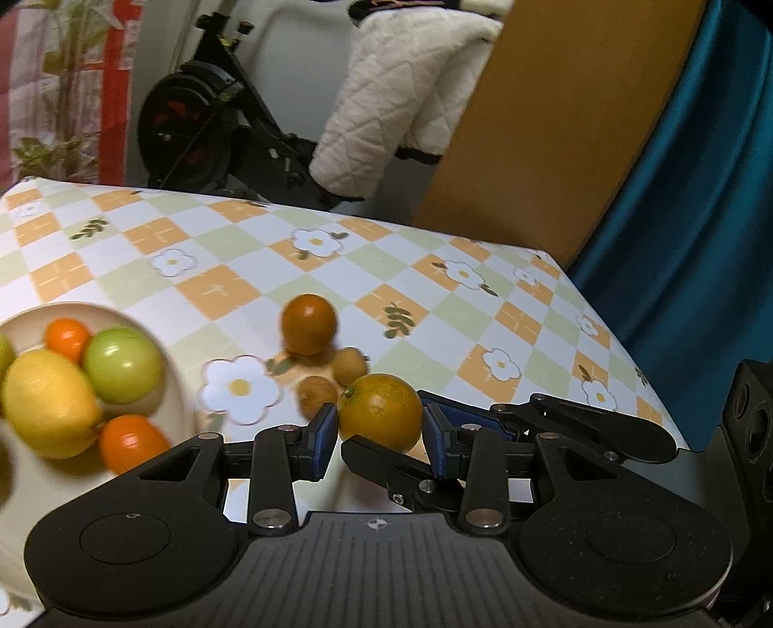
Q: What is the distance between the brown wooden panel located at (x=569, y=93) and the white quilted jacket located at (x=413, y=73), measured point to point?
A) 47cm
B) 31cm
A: B)
